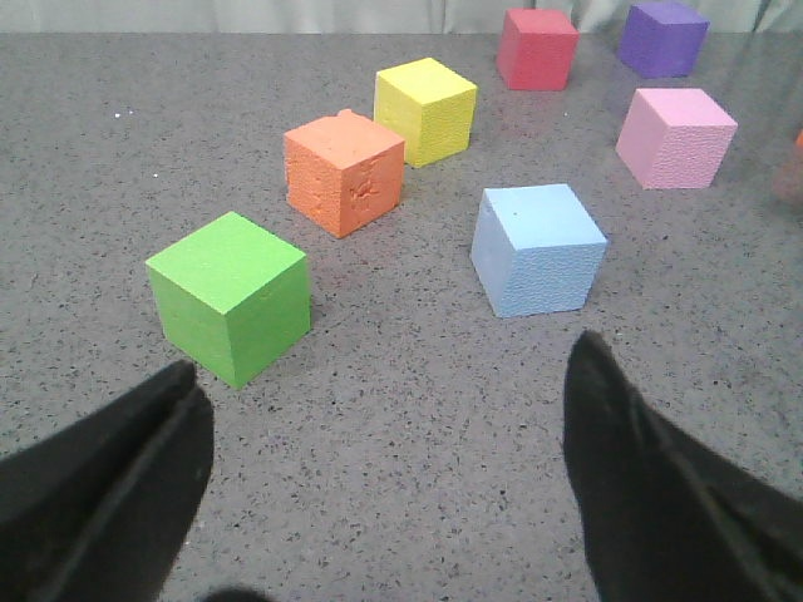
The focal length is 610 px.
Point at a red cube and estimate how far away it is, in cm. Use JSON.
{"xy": [540, 36], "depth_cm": 60.1}
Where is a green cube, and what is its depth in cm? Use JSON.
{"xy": [230, 285], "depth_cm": 31.6}
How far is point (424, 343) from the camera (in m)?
0.38
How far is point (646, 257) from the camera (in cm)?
45.2
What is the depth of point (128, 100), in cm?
56.8
